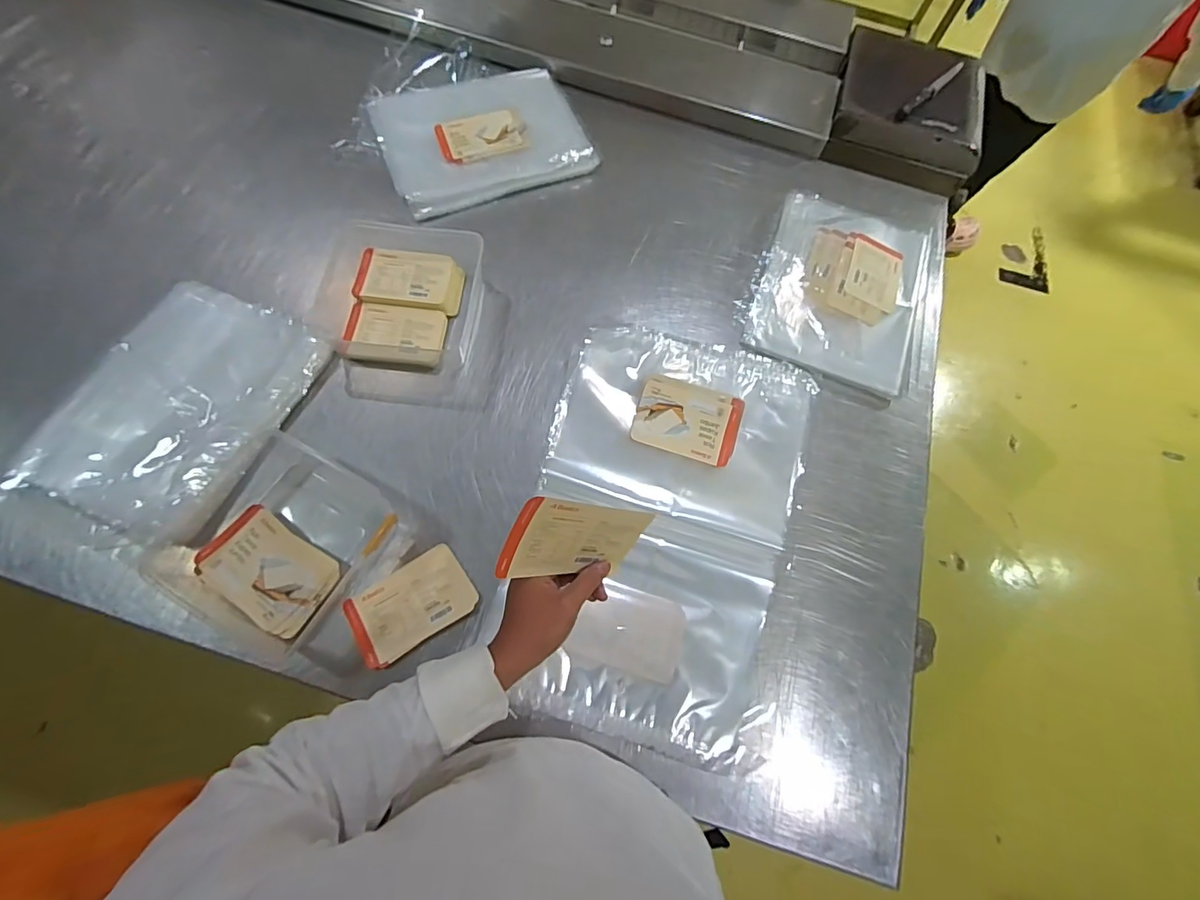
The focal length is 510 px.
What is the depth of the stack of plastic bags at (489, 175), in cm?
85.7
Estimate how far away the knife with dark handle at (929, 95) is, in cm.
92.3
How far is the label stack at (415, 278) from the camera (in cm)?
73.2
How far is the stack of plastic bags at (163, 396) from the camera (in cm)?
64.1
